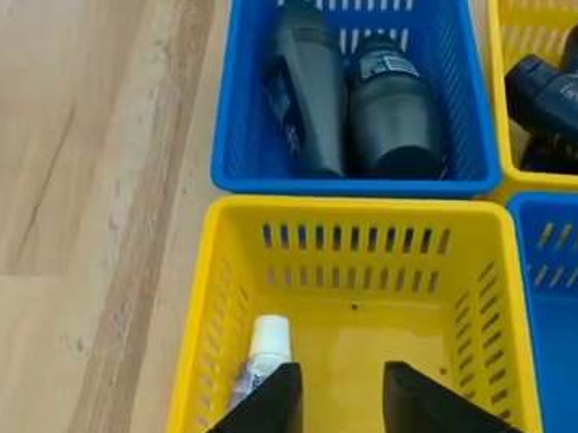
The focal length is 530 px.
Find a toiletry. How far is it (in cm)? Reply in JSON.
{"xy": [304, 78], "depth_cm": 24.8}
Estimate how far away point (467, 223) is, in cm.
19.5
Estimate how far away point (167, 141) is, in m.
0.290
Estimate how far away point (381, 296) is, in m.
0.236
